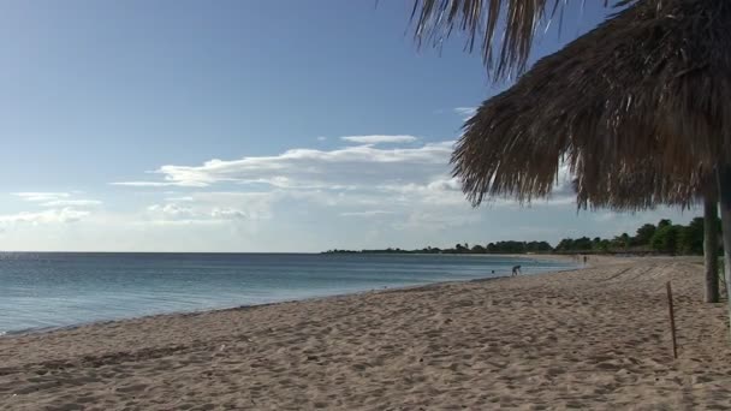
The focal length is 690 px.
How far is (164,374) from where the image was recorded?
7.02 meters

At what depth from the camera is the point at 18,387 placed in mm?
6570

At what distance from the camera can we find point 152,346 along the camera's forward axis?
409 inches

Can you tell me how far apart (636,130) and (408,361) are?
11.6 feet

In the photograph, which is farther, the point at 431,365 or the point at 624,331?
the point at 624,331

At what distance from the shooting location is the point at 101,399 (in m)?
5.87

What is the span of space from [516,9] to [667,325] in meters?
7.47

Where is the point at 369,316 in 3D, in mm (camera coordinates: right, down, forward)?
(70, 1856, 11492)

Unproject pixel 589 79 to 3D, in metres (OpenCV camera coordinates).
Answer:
(1.49, -0.83, 4.56)

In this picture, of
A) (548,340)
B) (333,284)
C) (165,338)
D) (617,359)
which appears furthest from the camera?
(333,284)

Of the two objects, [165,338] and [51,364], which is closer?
[51,364]

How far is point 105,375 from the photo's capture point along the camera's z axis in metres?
7.14

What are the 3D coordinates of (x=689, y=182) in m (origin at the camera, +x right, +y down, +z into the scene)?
(3.86, -0.28, 8.21)

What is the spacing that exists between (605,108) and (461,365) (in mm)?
3147

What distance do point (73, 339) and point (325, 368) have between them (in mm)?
7995

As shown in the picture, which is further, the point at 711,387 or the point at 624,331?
the point at 624,331

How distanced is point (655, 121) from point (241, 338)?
23.0ft

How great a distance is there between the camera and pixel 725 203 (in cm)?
524

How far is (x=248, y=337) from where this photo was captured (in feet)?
32.0

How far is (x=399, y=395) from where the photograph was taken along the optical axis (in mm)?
5566

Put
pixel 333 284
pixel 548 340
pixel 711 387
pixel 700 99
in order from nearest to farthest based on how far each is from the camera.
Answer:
pixel 700 99 < pixel 711 387 < pixel 548 340 < pixel 333 284

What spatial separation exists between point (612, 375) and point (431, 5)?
443 cm

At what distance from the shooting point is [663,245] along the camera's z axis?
7762 centimetres
